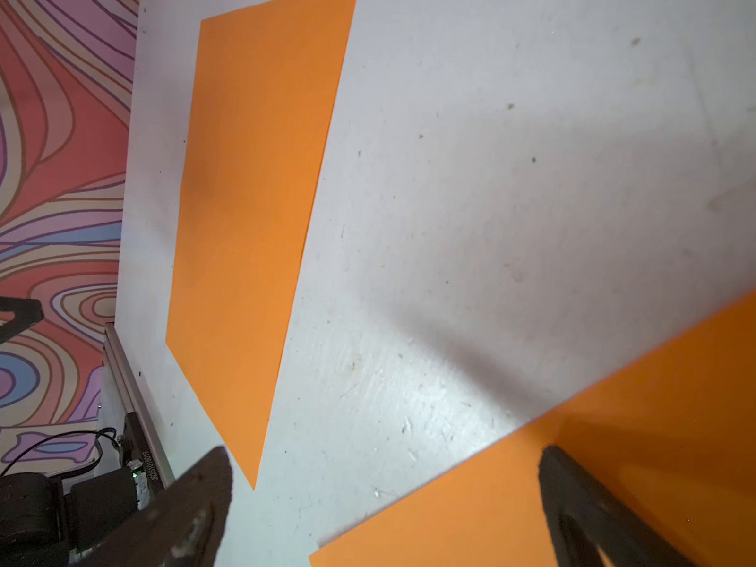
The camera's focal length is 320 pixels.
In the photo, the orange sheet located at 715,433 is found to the right of the gripper.
